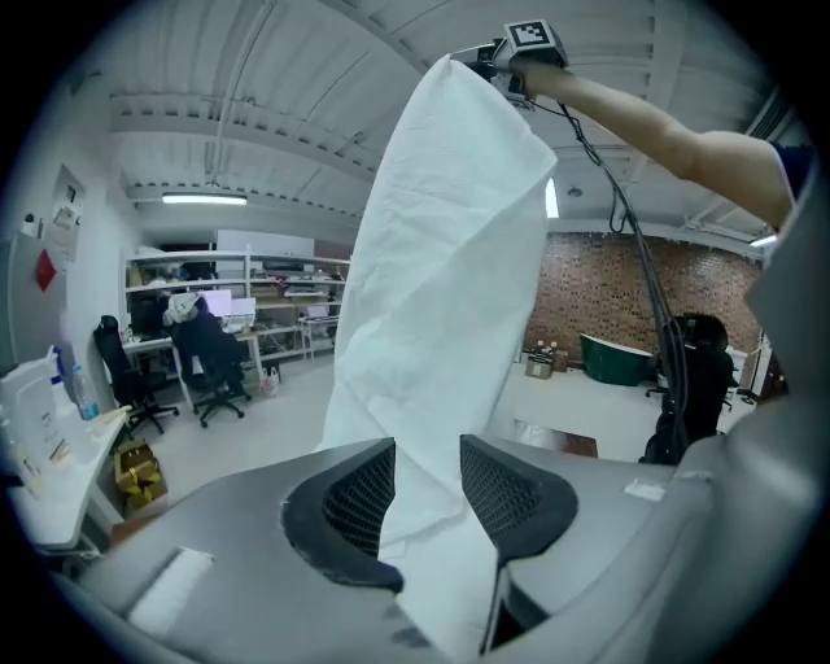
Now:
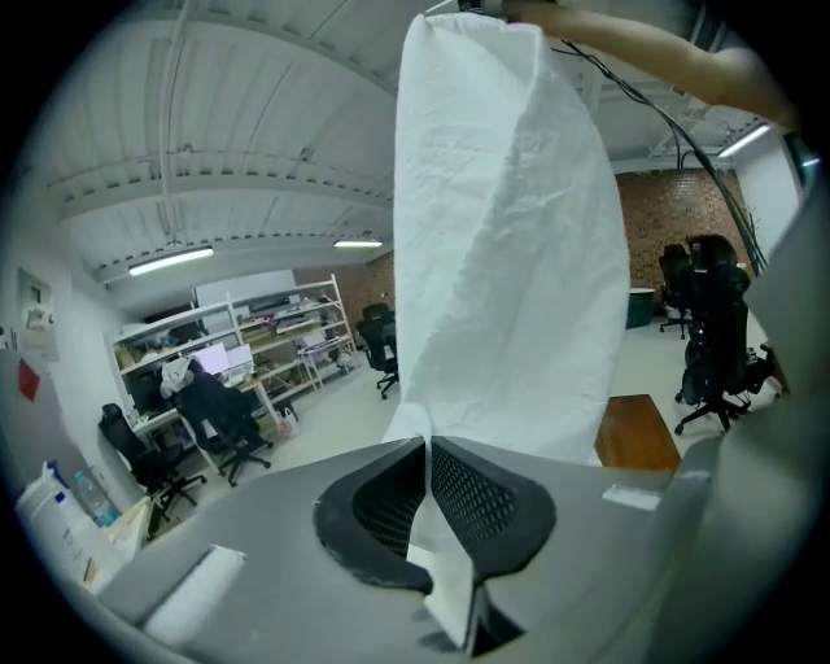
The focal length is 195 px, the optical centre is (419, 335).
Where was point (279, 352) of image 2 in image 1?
[281, 313]
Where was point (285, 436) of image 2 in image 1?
[265, 393]
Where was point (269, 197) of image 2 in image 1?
[312, 167]
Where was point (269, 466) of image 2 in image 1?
[242, 416]
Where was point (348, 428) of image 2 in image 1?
[325, 402]
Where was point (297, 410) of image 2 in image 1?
[283, 373]
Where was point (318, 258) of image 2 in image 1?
[342, 236]
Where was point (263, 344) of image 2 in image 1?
[268, 302]
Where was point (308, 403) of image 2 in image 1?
[294, 369]
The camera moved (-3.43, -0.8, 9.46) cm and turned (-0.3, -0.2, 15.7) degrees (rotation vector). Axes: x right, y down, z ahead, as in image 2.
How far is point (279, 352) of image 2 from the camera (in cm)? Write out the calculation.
Match in image 1: (281, 313)
Lens distortion: too large to triangulate
Depth by eye ≈ 313.5 cm
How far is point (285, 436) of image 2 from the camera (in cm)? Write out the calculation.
Match in image 1: (265, 393)
Lens distortion: too large to triangulate
Depth by eye ≈ 181.1 cm
